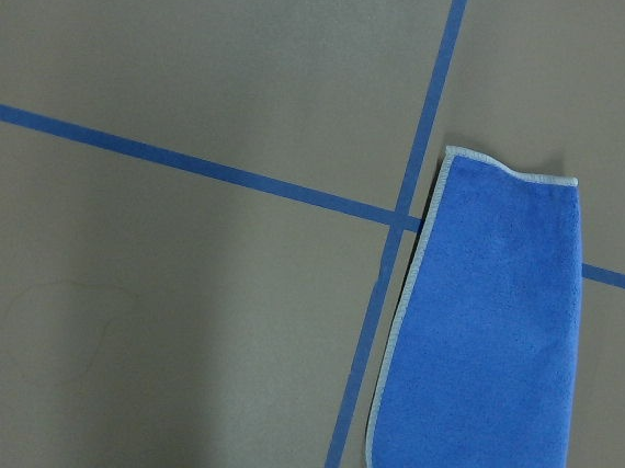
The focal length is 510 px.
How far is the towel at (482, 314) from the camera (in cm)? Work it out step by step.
True span ≈ 13.3 cm
Opposite edges: (398, 305), (578, 325)
Span in pixels = √((578 − 398)² + (325 − 305)²) = 181 px
Depth = focal length × true span / span in pixels = 510 × 13.3 / 181 = 37.5 cm
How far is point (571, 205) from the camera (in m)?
0.359
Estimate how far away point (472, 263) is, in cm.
35.6
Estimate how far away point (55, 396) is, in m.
0.325
